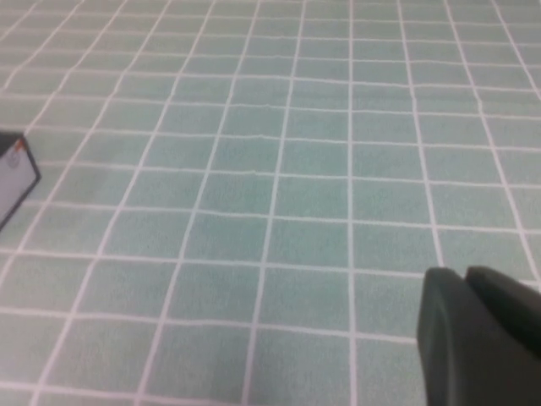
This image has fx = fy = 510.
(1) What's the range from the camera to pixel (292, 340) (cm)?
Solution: 26.0 centimetres
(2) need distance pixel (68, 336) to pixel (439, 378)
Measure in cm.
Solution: 21.3 centimetres
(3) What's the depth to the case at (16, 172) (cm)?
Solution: 33.5 centimetres
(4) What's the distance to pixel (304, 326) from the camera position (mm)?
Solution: 266 millimetres
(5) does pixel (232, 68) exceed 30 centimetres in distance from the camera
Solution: Yes
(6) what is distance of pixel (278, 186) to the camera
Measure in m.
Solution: 0.346 metres
